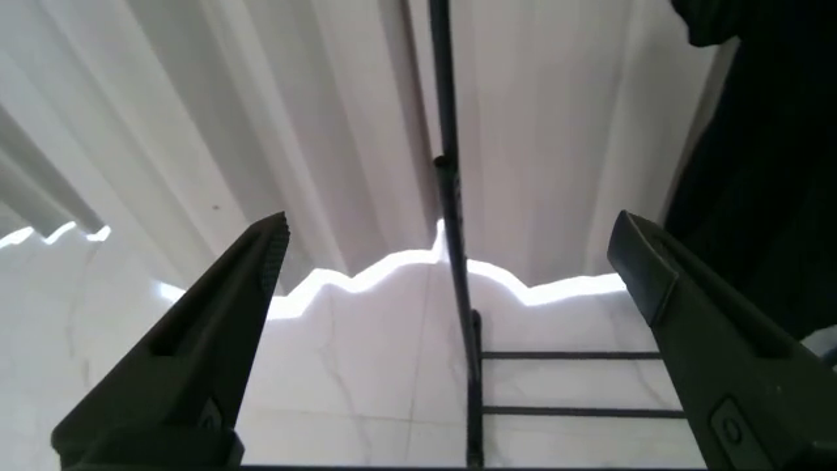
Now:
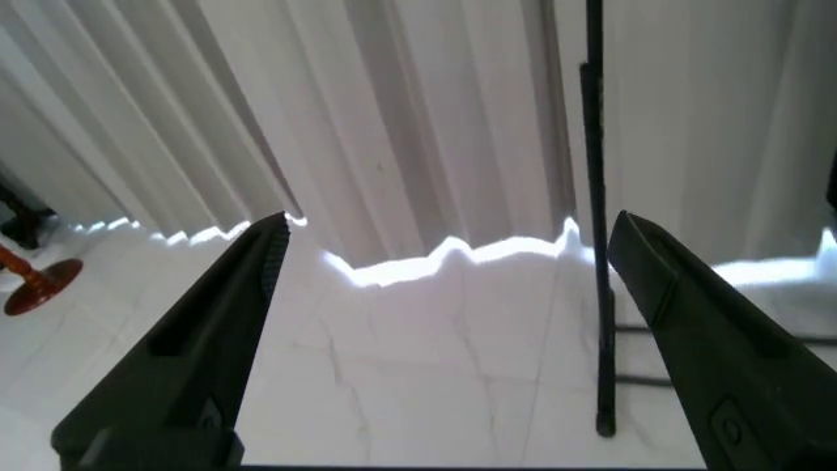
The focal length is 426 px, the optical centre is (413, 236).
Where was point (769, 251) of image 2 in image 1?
[609, 270]
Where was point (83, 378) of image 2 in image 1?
out of view
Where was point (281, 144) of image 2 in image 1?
[88, 169]
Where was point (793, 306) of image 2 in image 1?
[627, 319]
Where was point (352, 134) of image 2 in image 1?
[183, 161]
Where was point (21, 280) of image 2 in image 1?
out of view
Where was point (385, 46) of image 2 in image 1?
[211, 65]
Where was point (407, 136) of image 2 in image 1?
[253, 163]
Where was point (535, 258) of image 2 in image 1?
[404, 279]
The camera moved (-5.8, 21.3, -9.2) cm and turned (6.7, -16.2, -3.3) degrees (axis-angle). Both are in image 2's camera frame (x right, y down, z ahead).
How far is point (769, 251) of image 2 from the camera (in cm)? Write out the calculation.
Match in image 1: (609, 270)
Lens distortion: small
Without the rotation = (609, 270) rotated by (-6.7, 16.2, 3.3) degrees = (784, 351)
Disparity in y = 351 − 251 = 100 px
Pixels from centre = 351 − 236 = 115 px
Depth = (focal length × move down − pixels from centre × move ahead) ÷ disparity = (426 × 21.3 − 115 × (-9.2)) ÷ 100 = (9073.8 − (-1058)) ÷ 100 = 10131.8 ÷ 100 = 101.3 cm
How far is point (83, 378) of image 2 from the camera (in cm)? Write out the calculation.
Match in image 1: out of view, so can't triangulate
Depth by eye ≈ 155.9 cm
